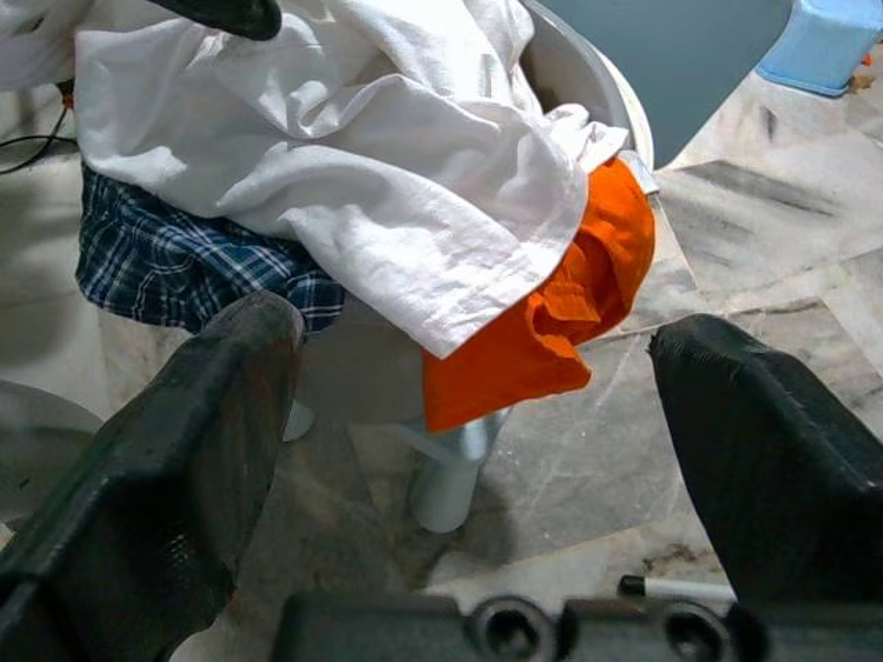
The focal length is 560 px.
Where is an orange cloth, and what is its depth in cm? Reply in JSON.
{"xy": [551, 324], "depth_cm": 28.5}
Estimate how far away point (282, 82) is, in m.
0.263
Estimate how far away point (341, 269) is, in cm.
25.6
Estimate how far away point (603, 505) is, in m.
0.820
